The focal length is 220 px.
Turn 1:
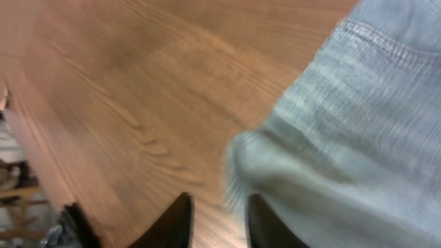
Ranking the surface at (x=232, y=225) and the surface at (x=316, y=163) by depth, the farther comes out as the surface at (x=232, y=225).
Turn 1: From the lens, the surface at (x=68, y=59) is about 18 inches away.
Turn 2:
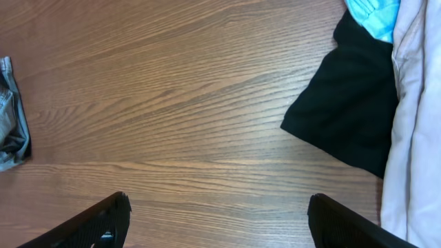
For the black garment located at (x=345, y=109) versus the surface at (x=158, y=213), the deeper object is the surface at (x=158, y=213).
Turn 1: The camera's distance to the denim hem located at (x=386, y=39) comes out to 8 inches.
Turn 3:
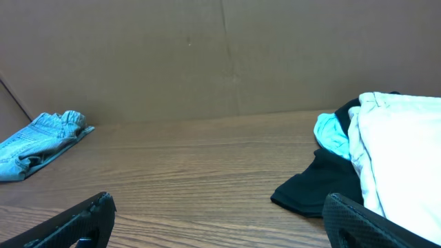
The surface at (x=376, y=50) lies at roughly 20 inches from the camera.
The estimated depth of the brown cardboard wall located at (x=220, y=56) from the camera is 23 inches.
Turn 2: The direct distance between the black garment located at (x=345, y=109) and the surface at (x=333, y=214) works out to 9 inches.
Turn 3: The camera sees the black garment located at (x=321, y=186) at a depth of 13 inches.
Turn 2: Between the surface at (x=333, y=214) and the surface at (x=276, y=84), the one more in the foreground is the surface at (x=333, y=214).
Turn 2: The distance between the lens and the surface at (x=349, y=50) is 10 inches.
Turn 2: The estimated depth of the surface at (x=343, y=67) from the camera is 10 inches.
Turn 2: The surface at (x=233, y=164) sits 13 inches from the camera.
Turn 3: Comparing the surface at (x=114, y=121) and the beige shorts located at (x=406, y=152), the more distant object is the surface at (x=114, y=121).
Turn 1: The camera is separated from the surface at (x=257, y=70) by 10 inches.
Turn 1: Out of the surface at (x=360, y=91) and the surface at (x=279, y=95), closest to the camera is the surface at (x=360, y=91).
